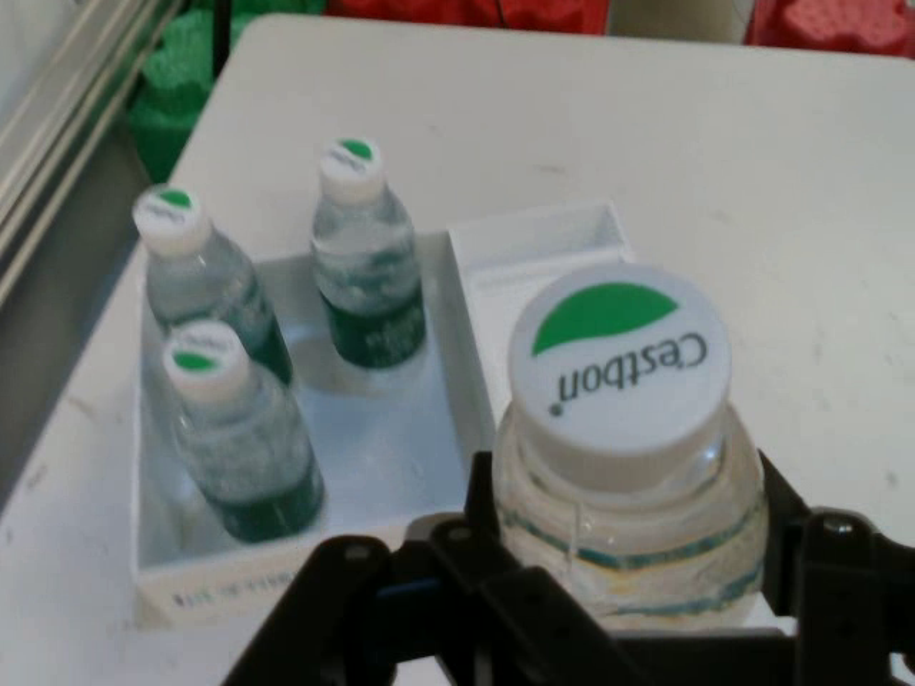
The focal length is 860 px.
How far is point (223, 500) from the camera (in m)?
0.427
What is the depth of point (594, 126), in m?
0.703
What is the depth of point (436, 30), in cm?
78.9
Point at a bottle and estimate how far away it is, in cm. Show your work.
Location: (243, 443)
Edge pixels: (179, 451), (298, 408)
Size in pixels = √((298 - 179)² + (451 - 408)²) = 127 px
Physical size ≈ 5.9 cm
Depth = focal length × physical size / size in pixels = 860 × 5.9 / 127 = 40.0 cm
